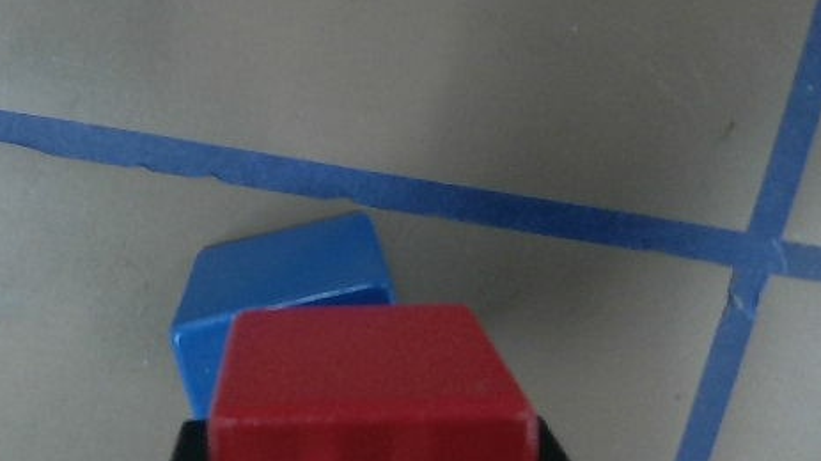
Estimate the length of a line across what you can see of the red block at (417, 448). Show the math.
Actual size ≈ 5.0 cm
Opposite edges: (210, 448), (536, 448)
Apparent size = 536 − 210 = 326 px
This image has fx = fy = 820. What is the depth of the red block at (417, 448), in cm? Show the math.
Depth = focal length × actual size / apparent size = 820 × 5.0 / 326 = 12.6 cm
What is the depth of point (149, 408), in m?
0.23
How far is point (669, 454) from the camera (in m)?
0.24
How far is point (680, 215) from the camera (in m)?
0.22
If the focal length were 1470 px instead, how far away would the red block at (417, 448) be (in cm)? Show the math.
Depth = focal length × actual size / apparent size = 1470 × 5.0 / 326 = 22.5 cm
